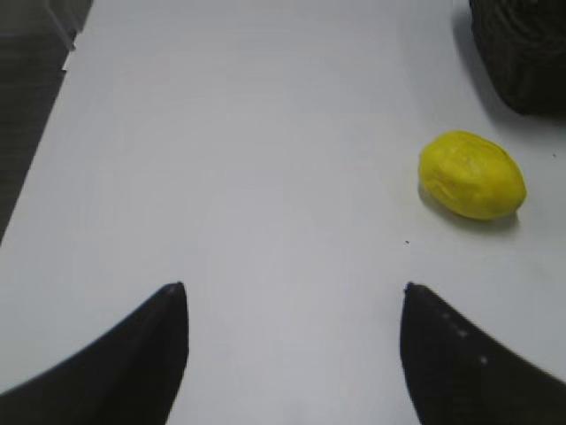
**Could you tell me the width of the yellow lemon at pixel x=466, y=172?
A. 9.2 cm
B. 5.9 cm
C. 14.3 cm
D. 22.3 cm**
B

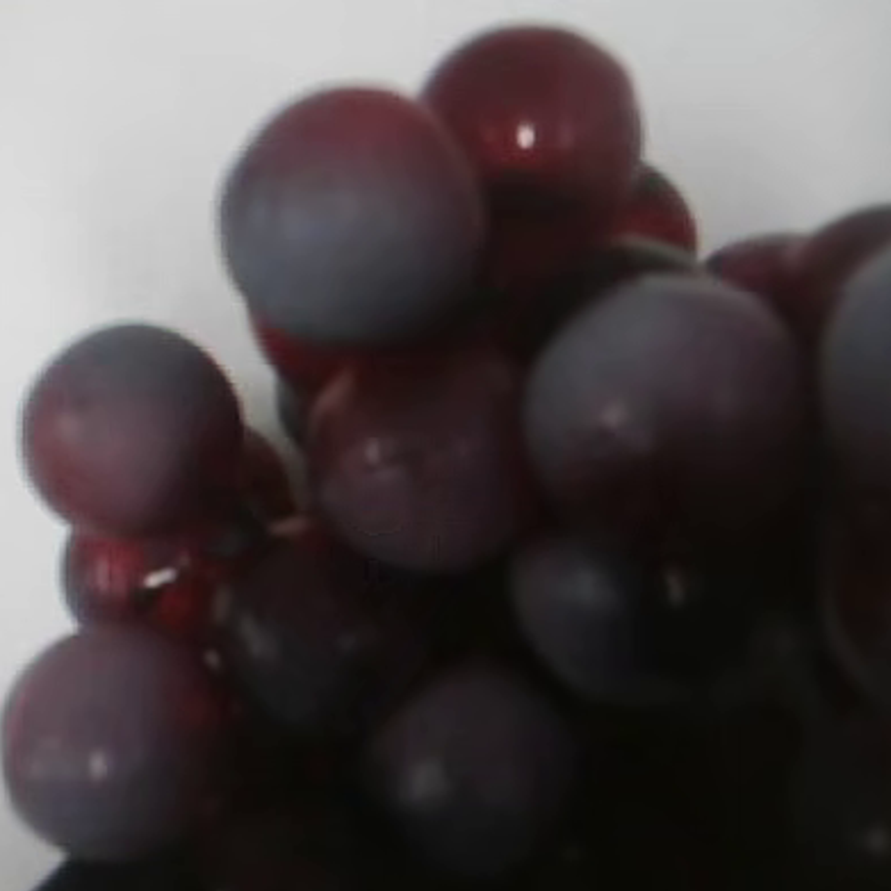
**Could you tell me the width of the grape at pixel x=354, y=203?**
1.8 cm.

